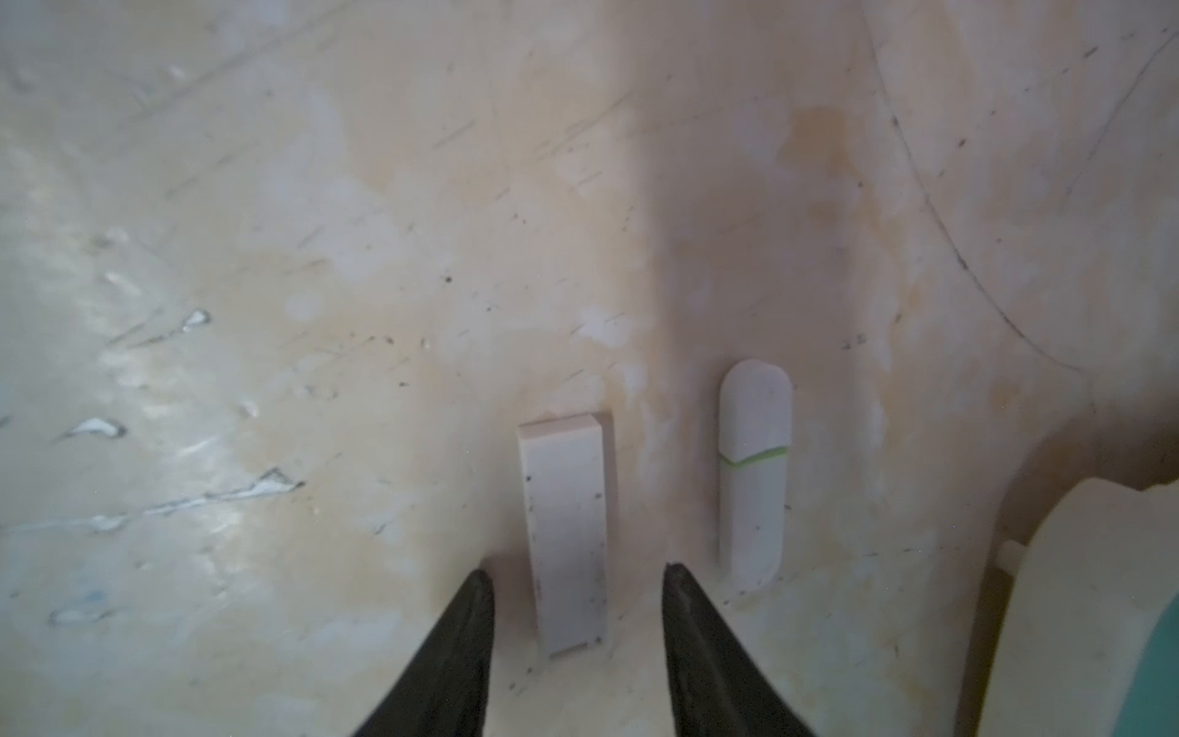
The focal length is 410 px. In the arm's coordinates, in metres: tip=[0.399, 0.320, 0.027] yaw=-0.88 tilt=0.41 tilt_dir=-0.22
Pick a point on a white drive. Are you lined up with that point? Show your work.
White drive: at (566, 505)
Spot straight below the gripper: (570, 573)
Offset right in the image ≈ -0.003 m
Offset up in the image ≈ 0.019 m
Image right, in the arm's axes = (cos(yaw), sin(yaw)) = (cos(-0.88), sin(-0.88)) = (0.637, -0.771)
Image up, in the arm's axes = (-sin(yaw), cos(yaw)) = (0.771, 0.637)
Move = offset right × image right + offset up × image up = -0.003 × (0.637, -0.771) + 0.019 × (0.771, 0.637) = (0.013, 0.014) m
New position = tip + move = (0.399, 0.320) + (0.013, 0.014) = (0.412, 0.334) m
Distance to move = √(0.013² + 0.014²) = 0.019 m
Lined up (within 0.02 m)? 0.019 < 0.02, so yes
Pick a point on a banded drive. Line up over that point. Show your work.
Banded drive: at (753, 471)
Spot straight below the gripper: (570, 573)
Offset right in the image ≈ 0.046 m
Offset up in the image ≈ 0.020 m
Image right, in the arm's axes = (cos(yaw), sin(yaw)) = (cos(-0.88), sin(-0.88)) = (0.637, -0.771)
Image up, in the arm's axes = (-sin(yaw), cos(yaw)) = (0.771, 0.637)
Move = offset right × image right + offset up × image up = 0.046 × (0.637, -0.771) + 0.020 × (0.771, 0.637) = (0.045, -0.023) m
New position = tip + move = (0.399, 0.320) + (0.045, -0.023) = (0.444, 0.297) m
Distance to move = √(0.045² + (-0.023)²) = 0.051 m
Lined up already (within 0.02 m)? 0.051 ≥ 0.02, so no
